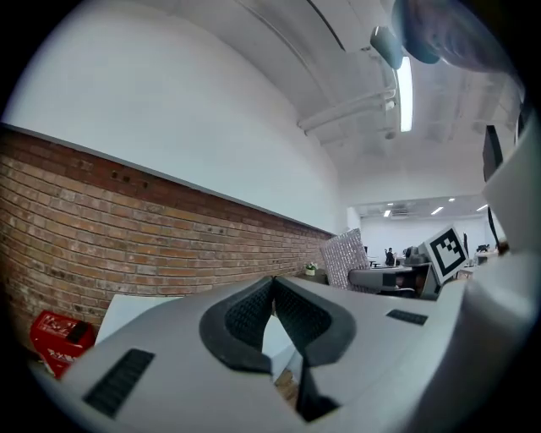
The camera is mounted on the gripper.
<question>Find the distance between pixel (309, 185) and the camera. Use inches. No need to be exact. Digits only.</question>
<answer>64</answer>
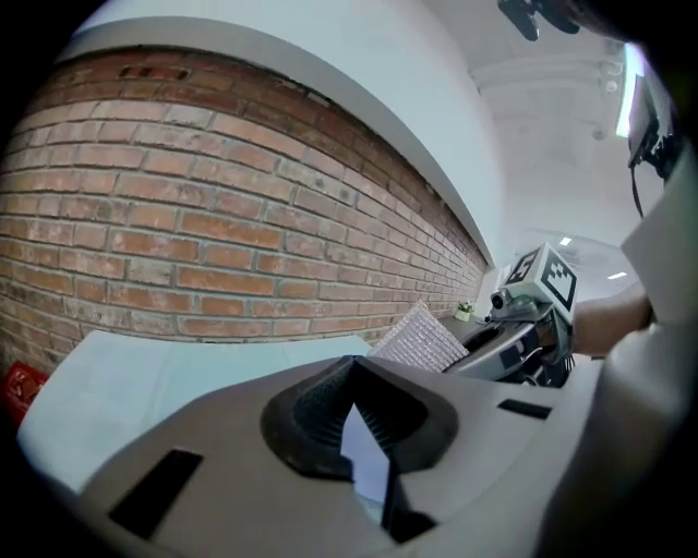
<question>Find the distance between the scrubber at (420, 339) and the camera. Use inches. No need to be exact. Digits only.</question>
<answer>6</answer>
